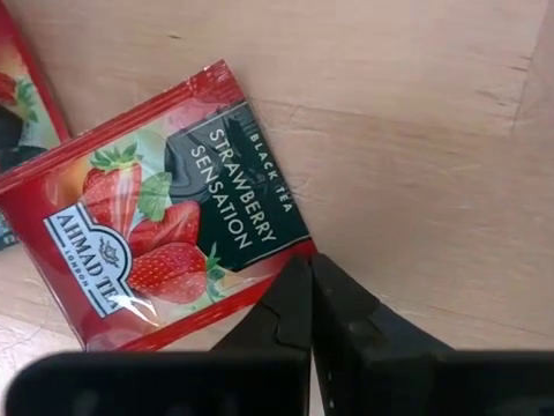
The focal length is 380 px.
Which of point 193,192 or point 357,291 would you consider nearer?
point 357,291

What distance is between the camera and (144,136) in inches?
3.84

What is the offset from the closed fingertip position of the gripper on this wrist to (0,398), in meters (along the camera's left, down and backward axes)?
(0.115, 0.053, -0.031)

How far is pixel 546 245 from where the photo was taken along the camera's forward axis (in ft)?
0.284

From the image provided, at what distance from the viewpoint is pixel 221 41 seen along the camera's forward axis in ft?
0.319

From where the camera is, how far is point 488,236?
0.089 meters

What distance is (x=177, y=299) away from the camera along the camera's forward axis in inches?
4.10

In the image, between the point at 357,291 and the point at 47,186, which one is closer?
the point at 357,291

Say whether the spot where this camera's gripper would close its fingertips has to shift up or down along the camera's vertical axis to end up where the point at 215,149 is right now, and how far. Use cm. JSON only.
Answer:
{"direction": "up", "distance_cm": 3.3}

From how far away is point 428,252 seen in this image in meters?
0.093

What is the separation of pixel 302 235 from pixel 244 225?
0.016 meters

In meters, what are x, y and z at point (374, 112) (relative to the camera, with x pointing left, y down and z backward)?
(-0.024, -0.023, -0.091)

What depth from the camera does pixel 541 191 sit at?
85 millimetres

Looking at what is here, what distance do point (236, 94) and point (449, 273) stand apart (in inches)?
2.76

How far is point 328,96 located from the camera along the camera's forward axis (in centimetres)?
9.3

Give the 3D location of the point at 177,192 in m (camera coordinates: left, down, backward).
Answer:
(0.026, -0.004, -0.100)

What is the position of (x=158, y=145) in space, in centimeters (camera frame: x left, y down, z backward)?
(3.1, -1.6, -9.8)

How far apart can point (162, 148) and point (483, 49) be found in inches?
3.16

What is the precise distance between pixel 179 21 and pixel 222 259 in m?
0.064

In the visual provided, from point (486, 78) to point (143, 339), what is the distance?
111 millimetres

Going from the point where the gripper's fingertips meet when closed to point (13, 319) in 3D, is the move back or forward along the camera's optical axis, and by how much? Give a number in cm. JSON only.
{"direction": "forward", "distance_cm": 2.2}

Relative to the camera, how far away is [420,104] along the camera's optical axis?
0.088 m

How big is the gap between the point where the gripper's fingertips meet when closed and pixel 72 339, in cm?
8.7

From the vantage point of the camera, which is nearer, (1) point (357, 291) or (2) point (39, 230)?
(1) point (357, 291)

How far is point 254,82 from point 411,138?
42 mm
